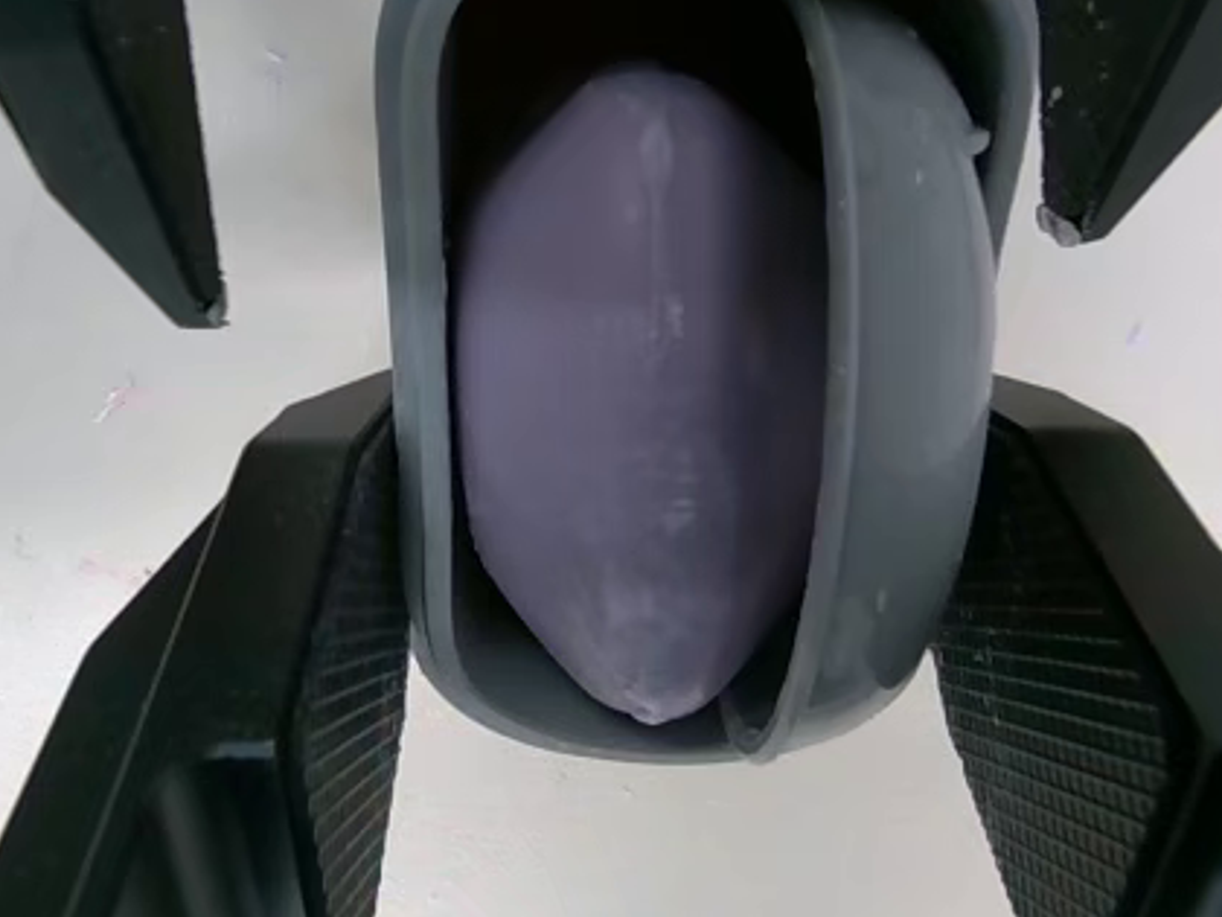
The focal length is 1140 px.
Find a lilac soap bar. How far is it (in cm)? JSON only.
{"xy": [644, 257], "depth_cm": 6.5}
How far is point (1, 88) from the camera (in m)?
0.071
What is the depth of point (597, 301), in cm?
6.6
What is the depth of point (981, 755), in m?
0.078
